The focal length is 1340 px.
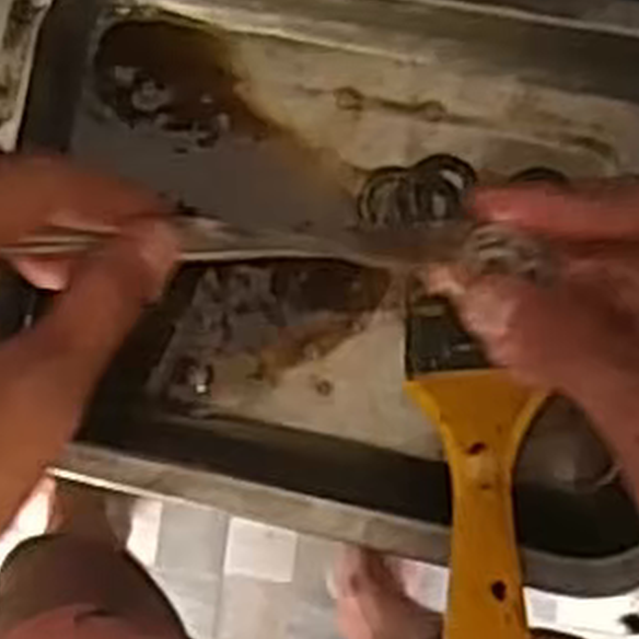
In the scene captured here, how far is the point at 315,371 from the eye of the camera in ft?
1.591

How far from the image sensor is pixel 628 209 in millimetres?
366

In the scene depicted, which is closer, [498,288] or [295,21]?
[498,288]

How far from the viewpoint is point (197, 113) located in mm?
484

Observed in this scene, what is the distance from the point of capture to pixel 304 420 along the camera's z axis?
0.485m

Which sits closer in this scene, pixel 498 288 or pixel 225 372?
pixel 498 288

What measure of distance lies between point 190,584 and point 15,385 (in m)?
1.101

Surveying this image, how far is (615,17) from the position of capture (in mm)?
427

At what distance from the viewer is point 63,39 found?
46.0 cm

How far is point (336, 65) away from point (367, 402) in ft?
0.396

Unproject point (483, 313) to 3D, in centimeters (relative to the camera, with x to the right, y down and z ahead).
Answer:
(4.6, -0.2, 38.3)

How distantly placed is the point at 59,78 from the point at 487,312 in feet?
0.593

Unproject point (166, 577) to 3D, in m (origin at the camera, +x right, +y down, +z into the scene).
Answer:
(-0.158, 0.264, 1.408)

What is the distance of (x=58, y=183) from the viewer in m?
0.370

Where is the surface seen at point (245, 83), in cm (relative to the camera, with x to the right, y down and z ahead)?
(-2.7, -8.6, 48.2)

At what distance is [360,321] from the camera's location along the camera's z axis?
0.480 metres

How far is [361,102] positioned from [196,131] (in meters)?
0.061

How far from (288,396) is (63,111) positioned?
0.130 metres

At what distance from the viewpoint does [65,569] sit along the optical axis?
2.979 feet

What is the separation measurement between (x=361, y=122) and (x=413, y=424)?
0.108 metres
